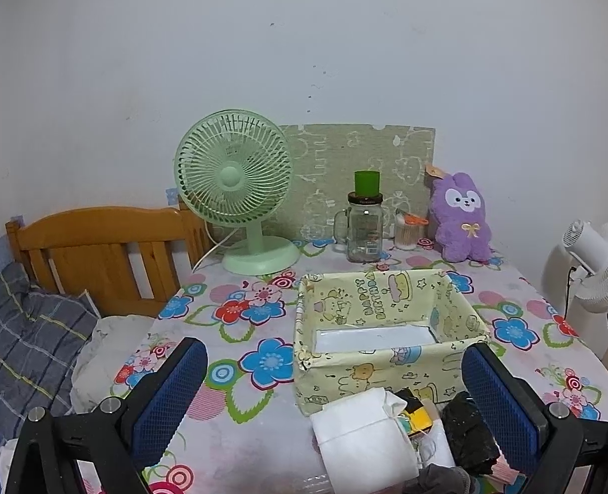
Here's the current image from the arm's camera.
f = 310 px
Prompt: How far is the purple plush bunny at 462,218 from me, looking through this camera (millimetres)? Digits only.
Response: 608

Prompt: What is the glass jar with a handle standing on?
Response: The glass jar is standing on the table covered with a floral cloth.

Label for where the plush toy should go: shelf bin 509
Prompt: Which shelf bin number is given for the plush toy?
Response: The plush toy should go in shelf bin 509.

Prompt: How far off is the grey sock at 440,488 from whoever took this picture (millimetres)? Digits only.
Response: 164

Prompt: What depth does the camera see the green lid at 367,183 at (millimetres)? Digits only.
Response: 592

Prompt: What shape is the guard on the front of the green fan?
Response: Round

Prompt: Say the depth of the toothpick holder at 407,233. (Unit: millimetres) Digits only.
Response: 675

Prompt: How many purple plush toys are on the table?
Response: Just one

